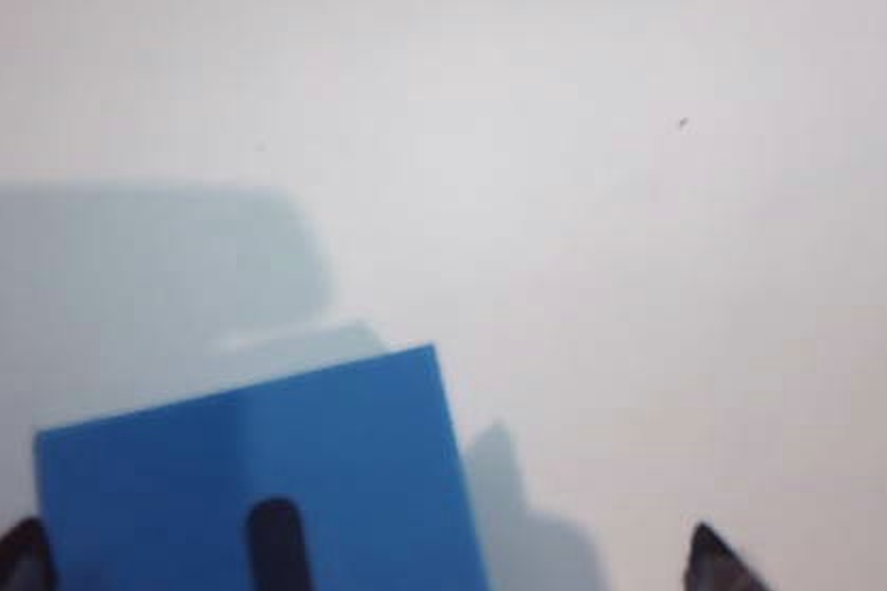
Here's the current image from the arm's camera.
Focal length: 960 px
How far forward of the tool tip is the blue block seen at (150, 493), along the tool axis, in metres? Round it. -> 0.02 metres
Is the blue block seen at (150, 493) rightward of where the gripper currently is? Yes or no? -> no
